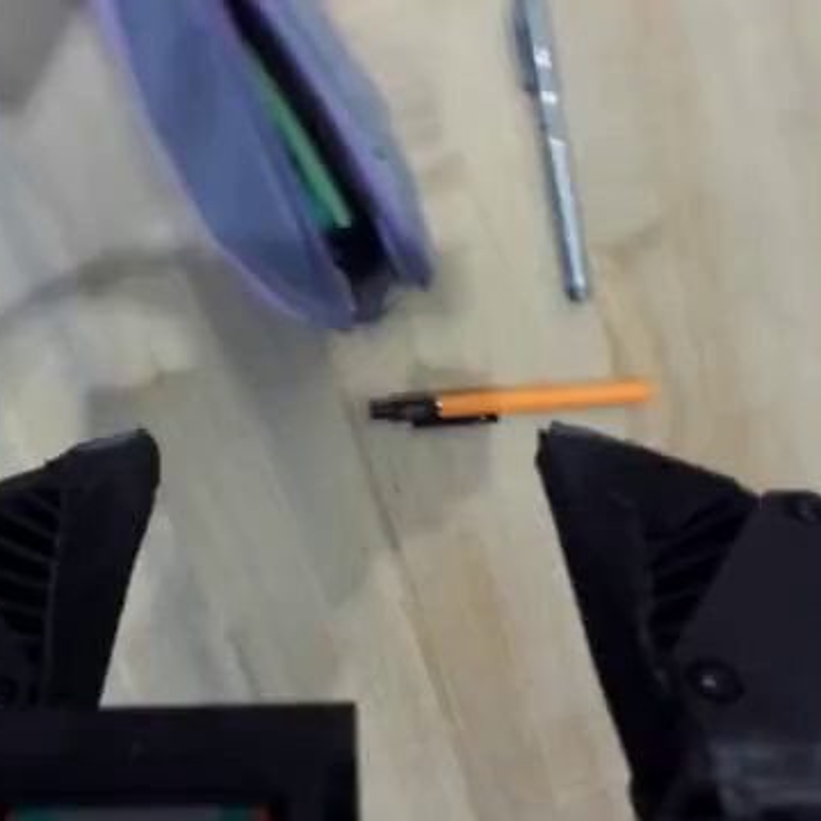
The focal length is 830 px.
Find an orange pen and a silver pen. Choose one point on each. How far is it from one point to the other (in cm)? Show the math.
Orange pen: at (436, 409), depth ≈ 40.0 cm
Silver pen: at (573, 261), depth ≈ 39.9 cm
Offset in the image plane ≈ 9.6 cm
Depth offset = 40.0 - 39.9 = 0.1 cm
Total distance = sqrt(offset in the image plane^2 + depth offset^2) = sqrt(9.6^2 + 0.1^2) = 9.6 cm
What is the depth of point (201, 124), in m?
0.305
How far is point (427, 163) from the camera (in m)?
0.385
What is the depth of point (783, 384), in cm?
43.9
